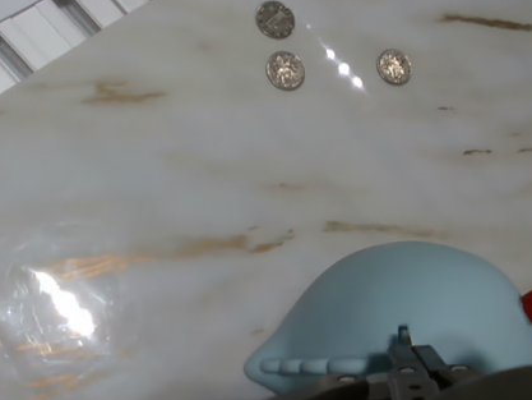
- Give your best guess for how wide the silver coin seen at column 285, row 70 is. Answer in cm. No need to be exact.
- 2cm.
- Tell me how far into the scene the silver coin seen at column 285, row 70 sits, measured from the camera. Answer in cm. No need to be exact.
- 36cm.
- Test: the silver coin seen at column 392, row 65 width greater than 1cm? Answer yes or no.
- Yes.
